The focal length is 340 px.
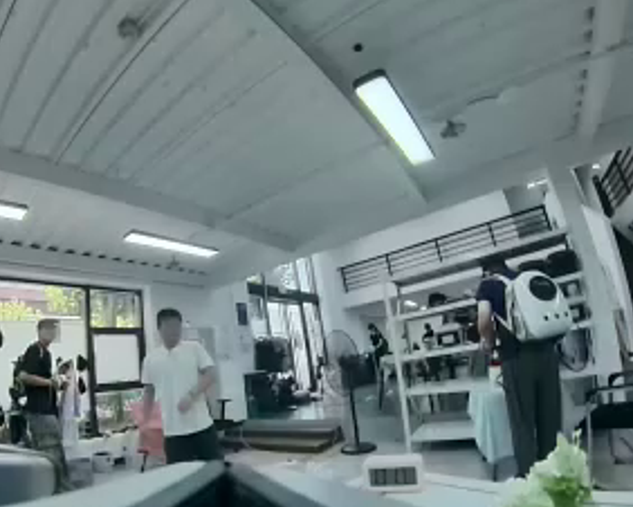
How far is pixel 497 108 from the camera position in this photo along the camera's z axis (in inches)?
119.49

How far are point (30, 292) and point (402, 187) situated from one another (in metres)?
4.95

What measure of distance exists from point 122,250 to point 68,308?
3.736 ft

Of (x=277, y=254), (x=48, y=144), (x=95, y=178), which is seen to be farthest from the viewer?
(x=277, y=254)

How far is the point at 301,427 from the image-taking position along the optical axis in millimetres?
3991

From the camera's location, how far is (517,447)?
74.94 inches

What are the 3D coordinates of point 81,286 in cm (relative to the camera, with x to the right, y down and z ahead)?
(-328.3, 39.3, 403.8)

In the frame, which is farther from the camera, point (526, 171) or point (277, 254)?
point (277, 254)

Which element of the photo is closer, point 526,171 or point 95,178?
point 95,178

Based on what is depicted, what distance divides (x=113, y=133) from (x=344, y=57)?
1.78 meters

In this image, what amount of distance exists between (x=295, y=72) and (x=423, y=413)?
12.826 feet

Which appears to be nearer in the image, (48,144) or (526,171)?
(48,144)

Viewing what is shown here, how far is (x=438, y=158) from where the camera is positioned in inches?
146.17

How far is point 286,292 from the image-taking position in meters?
5.22

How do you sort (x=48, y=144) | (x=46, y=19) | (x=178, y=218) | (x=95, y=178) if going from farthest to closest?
(x=178, y=218), (x=95, y=178), (x=48, y=144), (x=46, y=19)

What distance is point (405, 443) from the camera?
3541 millimetres

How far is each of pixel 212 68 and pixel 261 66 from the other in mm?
321

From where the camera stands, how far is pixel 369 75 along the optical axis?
199.6 centimetres

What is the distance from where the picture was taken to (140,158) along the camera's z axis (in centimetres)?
264.0

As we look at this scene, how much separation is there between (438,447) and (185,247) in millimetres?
3486

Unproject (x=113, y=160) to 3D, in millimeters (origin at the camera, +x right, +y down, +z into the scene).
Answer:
(-1688, -851, 2546)

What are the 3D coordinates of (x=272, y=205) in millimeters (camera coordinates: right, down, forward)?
(-501, -573, 3975)

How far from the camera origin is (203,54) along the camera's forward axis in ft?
6.28
